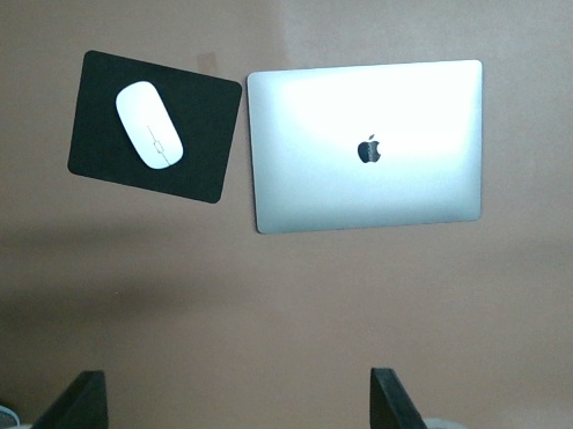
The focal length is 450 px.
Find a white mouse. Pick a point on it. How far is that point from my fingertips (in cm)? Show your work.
Where the fingertips would meet: at (240, 379), depth: about 16.4 cm
White mouse: at (142, 112), depth: about 56.1 cm
Forward = object depth - fingertip depth = 56.1 - 16.4 = 39.7 cm
Right of the fingertips: about -14.7 cm
Down from the fingertips: about -18.4 cm
Straight-line distance = sqrt(forward^2 + right^2 + down^2) = sqrt(39.7^2 + (-14.7)^2 + (-18.4)^2) = 46.2 cm
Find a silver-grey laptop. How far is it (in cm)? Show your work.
Pixel: (361, 146)
Opposite edges: (252, 153), (481, 140)
Size in the image = sqrt((481 - 252)^2 + (153 - 140)^2) = 229 px
Actual size: about 30.2 cm
Depth = focal length * actual size / size in the image = 450 * 30.2 / 229 = 59.3 cm
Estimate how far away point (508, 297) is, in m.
0.628
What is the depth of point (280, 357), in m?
0.639
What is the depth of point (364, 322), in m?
0.631
